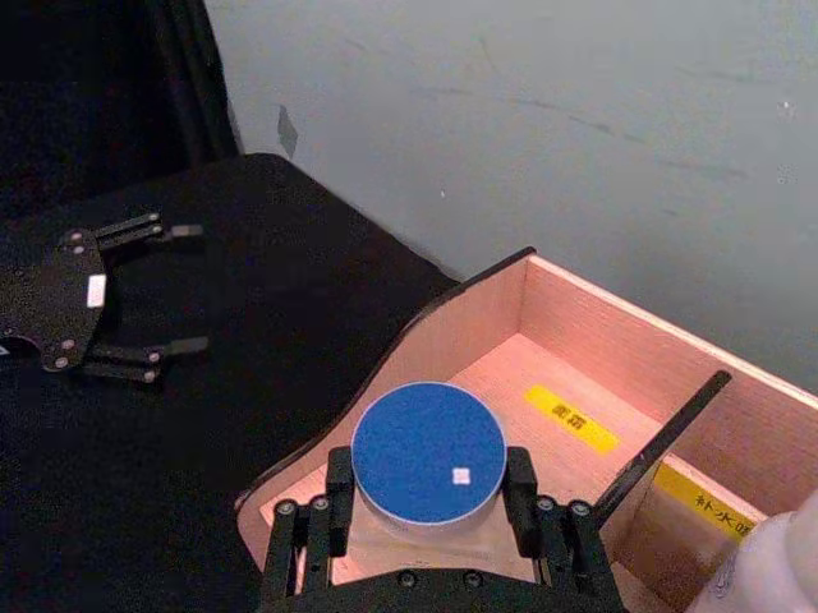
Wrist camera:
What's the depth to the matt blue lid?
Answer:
148mm.
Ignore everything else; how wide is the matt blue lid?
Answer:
roughly 45mm
